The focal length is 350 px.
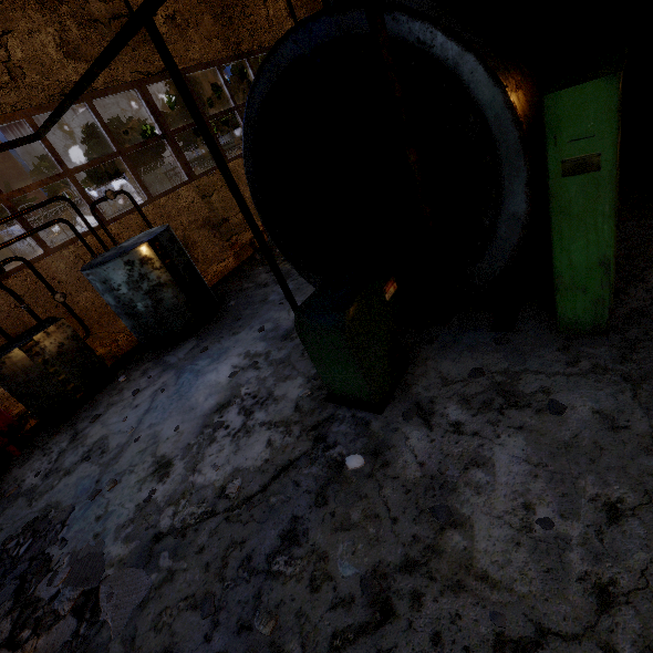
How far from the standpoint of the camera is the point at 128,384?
23.4 ft

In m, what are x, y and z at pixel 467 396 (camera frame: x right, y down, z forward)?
(1.50, 0.75, 3.79)

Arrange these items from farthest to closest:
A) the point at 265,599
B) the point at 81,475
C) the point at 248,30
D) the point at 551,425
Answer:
the point at 248,30, the point at 81,475, the point at 551,425, the point at 265,599

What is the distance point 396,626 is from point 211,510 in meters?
2.21

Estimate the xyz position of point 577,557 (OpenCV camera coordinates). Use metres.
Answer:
(1.69, 1.55, 2.42)

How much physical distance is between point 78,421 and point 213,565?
4.93 m

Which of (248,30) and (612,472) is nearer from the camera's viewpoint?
(612,472)

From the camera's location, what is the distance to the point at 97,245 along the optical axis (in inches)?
314

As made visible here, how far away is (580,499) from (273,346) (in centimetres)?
456

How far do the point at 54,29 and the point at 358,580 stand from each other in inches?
429

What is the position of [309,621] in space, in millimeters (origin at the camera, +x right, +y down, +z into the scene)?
(-132, 2223, 2723)

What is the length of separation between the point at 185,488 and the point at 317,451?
1706 mm

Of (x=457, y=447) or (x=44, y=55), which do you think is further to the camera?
(x=44, y=55)

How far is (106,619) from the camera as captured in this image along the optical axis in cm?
334

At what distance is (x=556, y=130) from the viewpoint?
9.35 ft

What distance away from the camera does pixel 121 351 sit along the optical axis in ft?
27.9

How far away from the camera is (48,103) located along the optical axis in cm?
718

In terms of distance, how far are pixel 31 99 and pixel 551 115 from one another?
918 centimetres

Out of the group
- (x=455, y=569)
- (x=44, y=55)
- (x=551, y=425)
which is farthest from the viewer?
(x=44, y=55)

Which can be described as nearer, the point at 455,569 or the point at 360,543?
the point at 455,569

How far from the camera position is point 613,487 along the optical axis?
105 inches

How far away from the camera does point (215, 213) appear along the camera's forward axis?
33.5 ft

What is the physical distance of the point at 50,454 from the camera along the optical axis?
241 inches
